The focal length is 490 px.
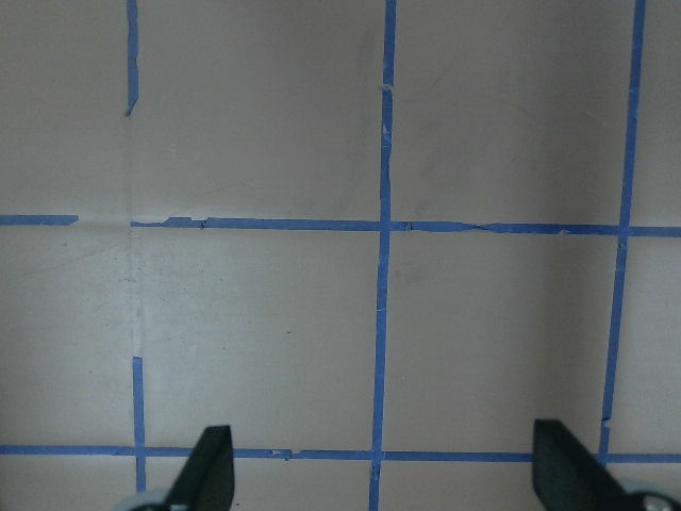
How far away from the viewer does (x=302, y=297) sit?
1.642ft

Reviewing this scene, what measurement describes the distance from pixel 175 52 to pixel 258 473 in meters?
0.432

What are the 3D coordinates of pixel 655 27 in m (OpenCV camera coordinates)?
(0.301, -0.220, 0.472)

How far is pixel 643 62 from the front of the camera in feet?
1.560

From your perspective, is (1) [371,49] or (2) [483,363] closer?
(1) [371,49]

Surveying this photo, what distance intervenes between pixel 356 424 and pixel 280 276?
174 mm

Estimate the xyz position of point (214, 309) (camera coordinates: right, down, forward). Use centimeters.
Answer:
(-13.0, 5.4, 50.1)

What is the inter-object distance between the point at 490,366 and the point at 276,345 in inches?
8.70

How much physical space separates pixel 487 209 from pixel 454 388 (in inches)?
7.34

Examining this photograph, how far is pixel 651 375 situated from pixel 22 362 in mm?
650

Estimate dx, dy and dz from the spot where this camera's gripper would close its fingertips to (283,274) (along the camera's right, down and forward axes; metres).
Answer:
(-0.071, -0.039, 0.337)

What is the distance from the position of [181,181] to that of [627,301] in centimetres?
46.4

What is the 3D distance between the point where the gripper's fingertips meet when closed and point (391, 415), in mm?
374

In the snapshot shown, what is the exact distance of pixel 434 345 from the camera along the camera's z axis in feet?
1.664

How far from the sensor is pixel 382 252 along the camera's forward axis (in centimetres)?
49.6

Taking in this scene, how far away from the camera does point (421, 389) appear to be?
51.2 cm

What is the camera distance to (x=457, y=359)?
509mm

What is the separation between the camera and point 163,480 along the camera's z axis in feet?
1.713

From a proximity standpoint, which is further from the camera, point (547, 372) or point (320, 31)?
point (547, 372)

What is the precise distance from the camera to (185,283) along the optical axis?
1.634 ft

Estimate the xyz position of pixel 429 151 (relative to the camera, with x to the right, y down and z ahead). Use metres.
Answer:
(0.085, -0.102, 0.484)

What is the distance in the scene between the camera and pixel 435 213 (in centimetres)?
49.1

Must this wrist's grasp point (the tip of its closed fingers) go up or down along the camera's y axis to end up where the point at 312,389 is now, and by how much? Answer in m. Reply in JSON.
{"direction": "down", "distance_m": 0.080}

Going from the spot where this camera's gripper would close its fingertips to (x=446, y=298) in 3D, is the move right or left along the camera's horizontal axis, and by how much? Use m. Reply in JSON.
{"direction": "right", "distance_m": 0.093}

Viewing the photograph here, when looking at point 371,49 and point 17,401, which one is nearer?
point 371,49
